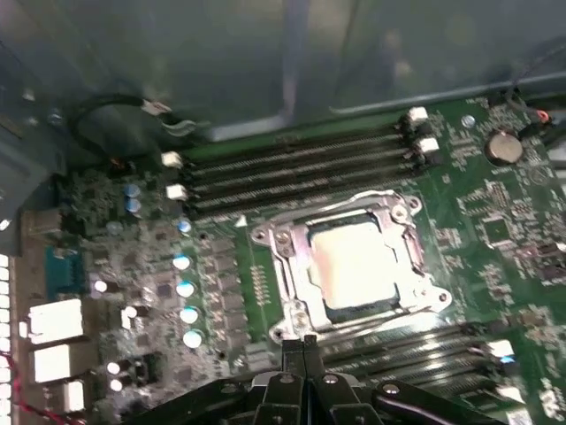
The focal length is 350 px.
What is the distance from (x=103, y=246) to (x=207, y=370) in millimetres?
91

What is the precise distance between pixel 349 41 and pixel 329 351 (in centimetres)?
15.4

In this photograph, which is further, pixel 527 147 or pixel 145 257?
pixel 527 147

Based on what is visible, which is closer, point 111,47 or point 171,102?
point 111,47

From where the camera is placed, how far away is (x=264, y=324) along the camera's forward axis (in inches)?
7.54

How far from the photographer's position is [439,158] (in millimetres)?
200

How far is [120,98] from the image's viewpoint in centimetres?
16.1

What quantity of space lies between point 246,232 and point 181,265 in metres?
0.040

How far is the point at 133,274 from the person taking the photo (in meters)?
0.197

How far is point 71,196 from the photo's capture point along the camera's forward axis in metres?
0.206

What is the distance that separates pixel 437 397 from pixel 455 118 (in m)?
0.186

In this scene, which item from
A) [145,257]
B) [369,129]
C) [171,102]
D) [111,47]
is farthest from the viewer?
[369,129]

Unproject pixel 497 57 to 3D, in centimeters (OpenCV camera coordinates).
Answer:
(12.1, -8.9, 19.5)

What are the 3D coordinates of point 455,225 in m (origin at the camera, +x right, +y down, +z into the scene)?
(0.104, 0.005, 0.208)

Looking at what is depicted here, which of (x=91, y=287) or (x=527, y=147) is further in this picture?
(x=527, y=147)

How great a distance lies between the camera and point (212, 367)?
0.609 feet

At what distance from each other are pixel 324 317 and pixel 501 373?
91 mm

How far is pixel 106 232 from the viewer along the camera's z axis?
0.664ft

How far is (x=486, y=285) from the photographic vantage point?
0.656 feet

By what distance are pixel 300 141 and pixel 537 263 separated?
0.516 ft

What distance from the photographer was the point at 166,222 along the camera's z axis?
205 mm

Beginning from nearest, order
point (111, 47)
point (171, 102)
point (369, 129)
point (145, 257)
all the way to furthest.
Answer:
point (111, 47), point (171, 102), point (145, 257), point (369, 129)

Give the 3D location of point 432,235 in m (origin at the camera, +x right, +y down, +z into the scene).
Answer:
(0.089, 0.012, 0.206)
